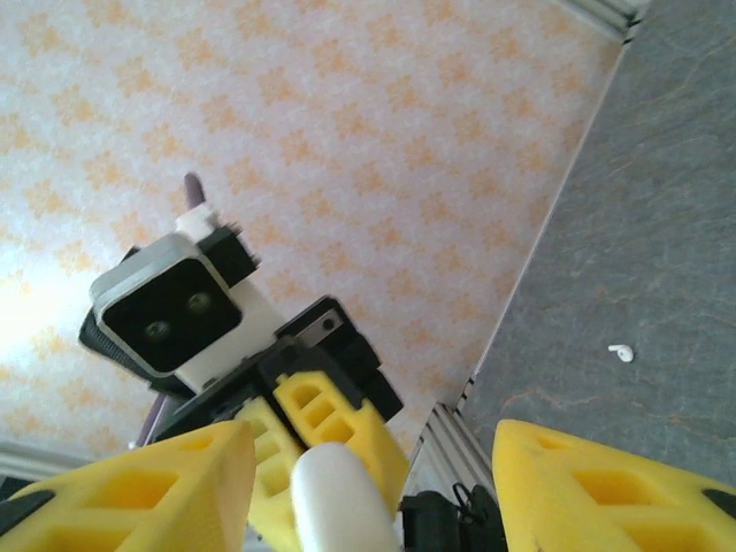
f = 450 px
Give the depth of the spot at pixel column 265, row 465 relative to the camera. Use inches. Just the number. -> 6.0
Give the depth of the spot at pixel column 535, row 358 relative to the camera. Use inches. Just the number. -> 24.4
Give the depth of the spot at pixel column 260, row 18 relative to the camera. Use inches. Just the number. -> 25.7
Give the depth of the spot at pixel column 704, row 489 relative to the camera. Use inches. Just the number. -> 2.5
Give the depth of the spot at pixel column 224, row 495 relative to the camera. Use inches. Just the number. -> 3.0
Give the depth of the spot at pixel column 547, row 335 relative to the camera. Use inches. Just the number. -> 24.2
